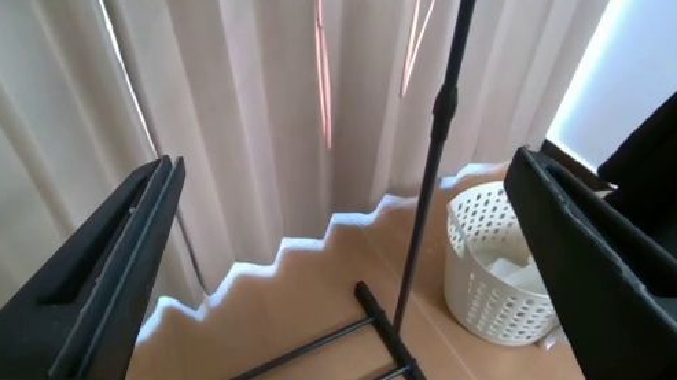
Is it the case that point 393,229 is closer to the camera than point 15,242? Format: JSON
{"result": false}
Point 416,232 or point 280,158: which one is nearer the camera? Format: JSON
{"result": "point 416,232"}
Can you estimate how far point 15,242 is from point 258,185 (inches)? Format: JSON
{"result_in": 21.5}
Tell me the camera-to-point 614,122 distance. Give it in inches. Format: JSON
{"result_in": 60.6}
